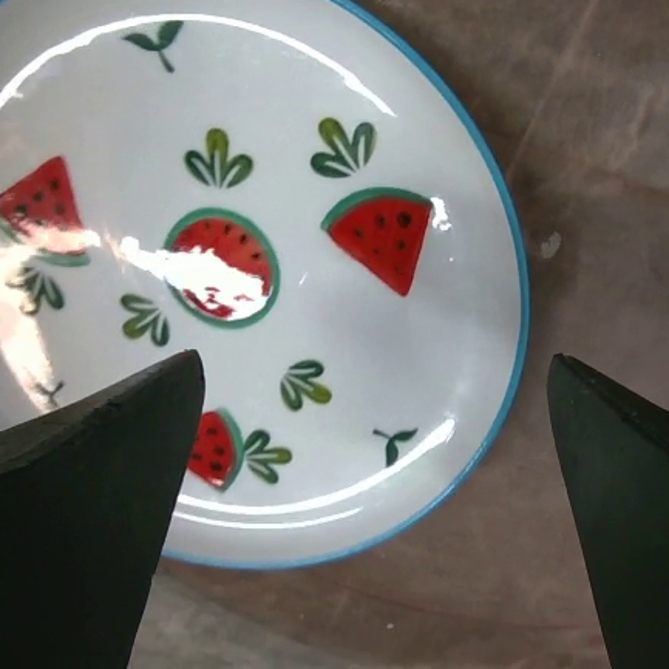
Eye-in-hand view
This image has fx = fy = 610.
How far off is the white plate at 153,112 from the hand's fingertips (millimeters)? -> 106 mm
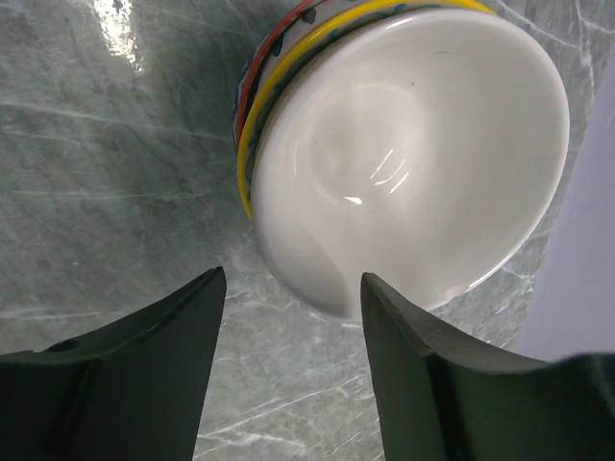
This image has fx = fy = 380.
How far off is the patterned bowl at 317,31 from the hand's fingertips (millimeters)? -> 87 mm
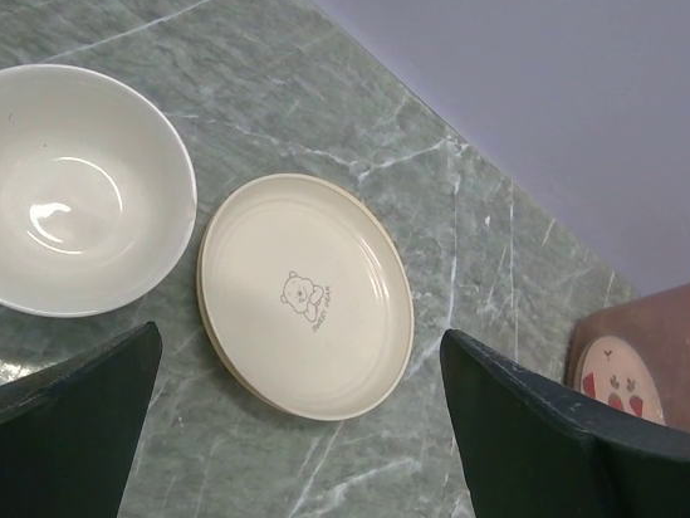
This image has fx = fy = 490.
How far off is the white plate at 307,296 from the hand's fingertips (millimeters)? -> 253 mm
